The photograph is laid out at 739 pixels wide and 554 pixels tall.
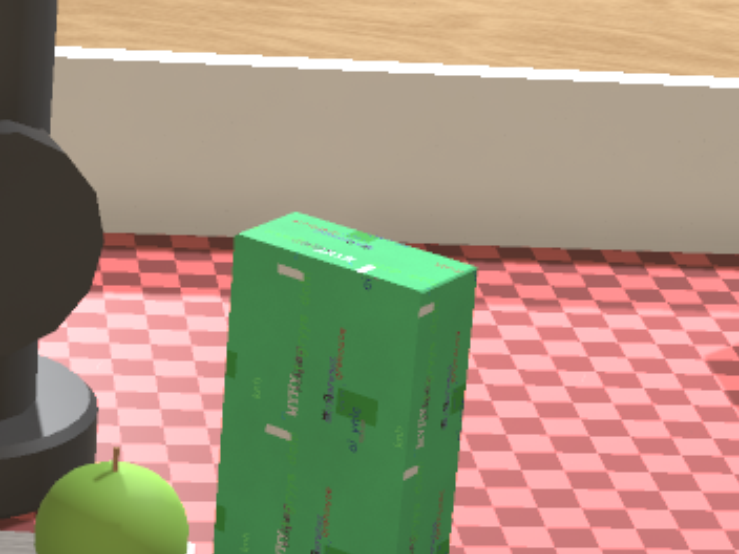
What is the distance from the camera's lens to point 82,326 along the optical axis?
145.3 cm

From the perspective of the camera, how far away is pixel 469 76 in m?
1.58

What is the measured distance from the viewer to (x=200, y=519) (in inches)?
49.13

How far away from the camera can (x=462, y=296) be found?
3.383 ft

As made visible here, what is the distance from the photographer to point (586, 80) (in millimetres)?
1595

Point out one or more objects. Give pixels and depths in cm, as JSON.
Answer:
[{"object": "box", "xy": [343, 431], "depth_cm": 104.0}]
